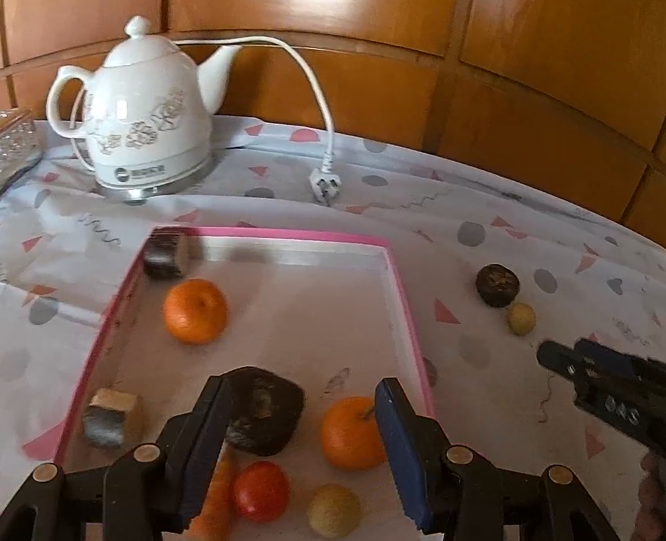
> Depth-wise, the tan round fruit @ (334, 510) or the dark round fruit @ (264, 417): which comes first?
the tan round fruit
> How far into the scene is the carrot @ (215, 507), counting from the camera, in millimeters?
126 mm
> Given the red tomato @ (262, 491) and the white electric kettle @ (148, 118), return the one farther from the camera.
the white electric kettle
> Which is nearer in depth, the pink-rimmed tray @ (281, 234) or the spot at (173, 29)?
the pink-rimmed tray @ (281, 234)
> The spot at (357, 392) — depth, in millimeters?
205 mm
